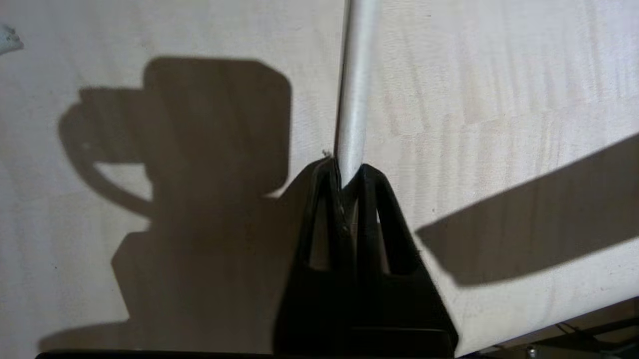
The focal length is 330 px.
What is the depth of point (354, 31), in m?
0.117
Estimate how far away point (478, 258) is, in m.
0.153
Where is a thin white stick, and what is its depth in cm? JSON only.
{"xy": [360, 16], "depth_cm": 11.6}
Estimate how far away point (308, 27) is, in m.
0.114
